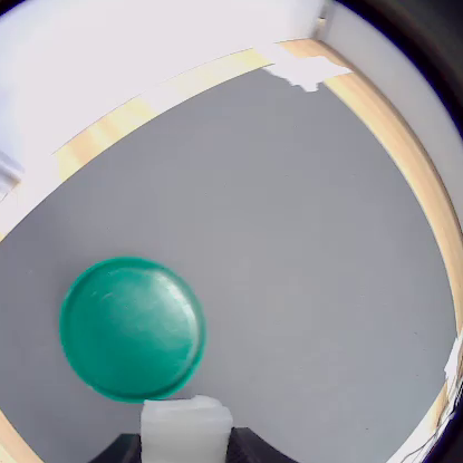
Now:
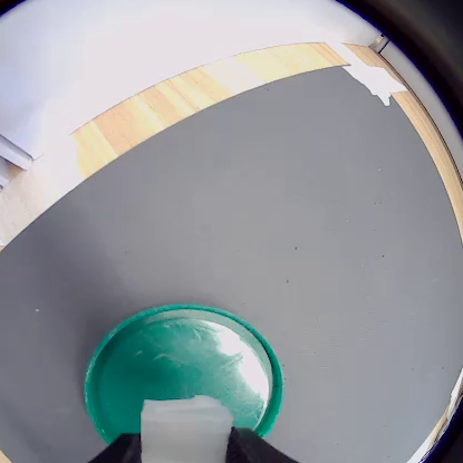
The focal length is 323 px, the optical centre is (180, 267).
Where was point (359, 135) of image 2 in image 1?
[271, 123]
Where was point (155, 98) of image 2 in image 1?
[107, 124]
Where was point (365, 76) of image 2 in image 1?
[290, 70]
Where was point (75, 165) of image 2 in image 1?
[55, 175]
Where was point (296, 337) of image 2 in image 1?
[210, 280]
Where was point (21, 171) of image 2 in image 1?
[18, 182]
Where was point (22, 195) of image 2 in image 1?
[21, 197]
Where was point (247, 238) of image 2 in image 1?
[166, 210]
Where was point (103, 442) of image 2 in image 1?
[72, 374]
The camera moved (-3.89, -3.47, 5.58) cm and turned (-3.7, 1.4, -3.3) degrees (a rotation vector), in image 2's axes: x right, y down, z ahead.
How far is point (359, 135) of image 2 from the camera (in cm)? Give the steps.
In image 1: (271, 123)
Lens distortion: too large to triangulate
Estimated depth ≈ 13.5 cm
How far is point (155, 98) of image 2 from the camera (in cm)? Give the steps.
In image 1: (107, 124)
Lens distortion: too large to triangulate
Estimated depth ≈ 13.6 cm
